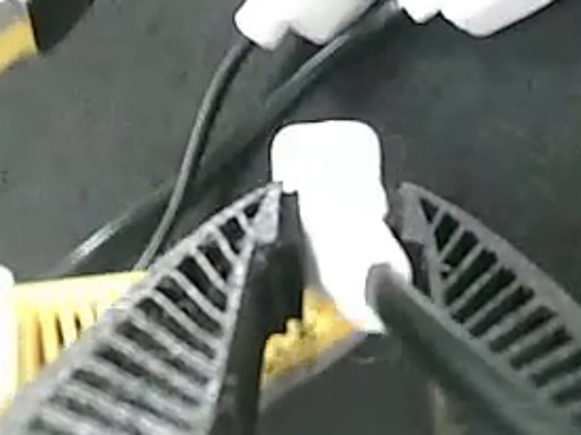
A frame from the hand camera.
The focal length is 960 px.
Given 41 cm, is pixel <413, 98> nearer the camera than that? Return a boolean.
True
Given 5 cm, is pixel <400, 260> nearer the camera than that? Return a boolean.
False
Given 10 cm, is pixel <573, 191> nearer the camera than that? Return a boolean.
False
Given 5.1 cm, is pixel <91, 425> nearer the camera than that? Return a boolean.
False
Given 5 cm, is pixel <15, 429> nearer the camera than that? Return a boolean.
False
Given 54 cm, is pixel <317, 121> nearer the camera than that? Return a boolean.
True
